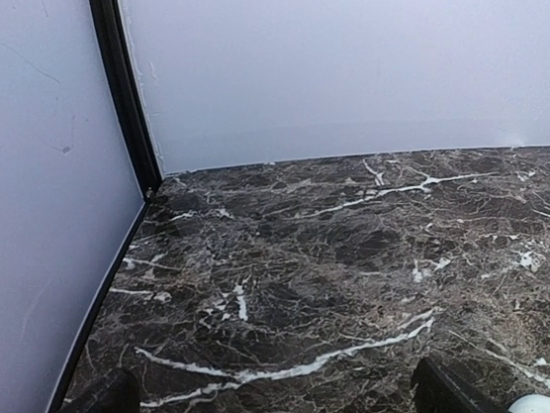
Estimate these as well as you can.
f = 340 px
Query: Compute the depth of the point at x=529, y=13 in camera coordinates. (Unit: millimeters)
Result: 360mm.
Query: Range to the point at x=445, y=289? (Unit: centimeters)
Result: 24.9cm.
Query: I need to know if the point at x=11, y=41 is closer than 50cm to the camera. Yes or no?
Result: Yes.
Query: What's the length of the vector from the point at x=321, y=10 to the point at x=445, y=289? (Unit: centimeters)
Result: 36.1cm.
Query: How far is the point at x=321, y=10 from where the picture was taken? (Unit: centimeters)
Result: 39.0cm.
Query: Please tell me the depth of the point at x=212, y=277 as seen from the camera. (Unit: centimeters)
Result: 29.6cm.
